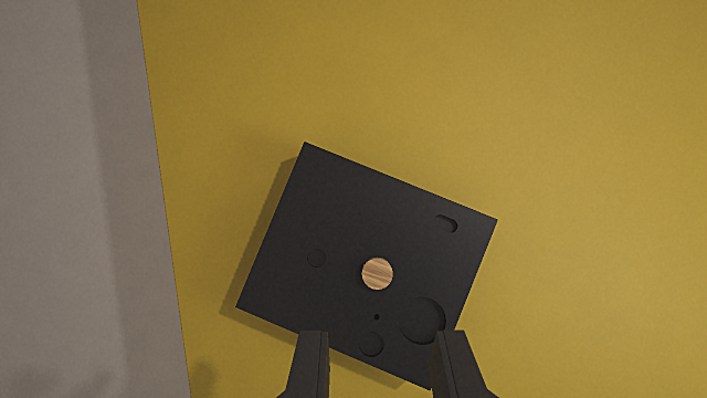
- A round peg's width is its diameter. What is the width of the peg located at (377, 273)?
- 0.03 metres
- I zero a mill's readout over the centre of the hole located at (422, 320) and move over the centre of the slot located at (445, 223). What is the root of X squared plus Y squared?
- 0.09 metres
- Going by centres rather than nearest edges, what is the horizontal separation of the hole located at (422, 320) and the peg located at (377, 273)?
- 0.06 metres
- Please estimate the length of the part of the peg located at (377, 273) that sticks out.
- 0.01 metres
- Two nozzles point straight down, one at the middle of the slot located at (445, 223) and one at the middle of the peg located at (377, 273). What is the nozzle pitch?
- 0.08 metres
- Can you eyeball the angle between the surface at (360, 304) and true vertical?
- 90°
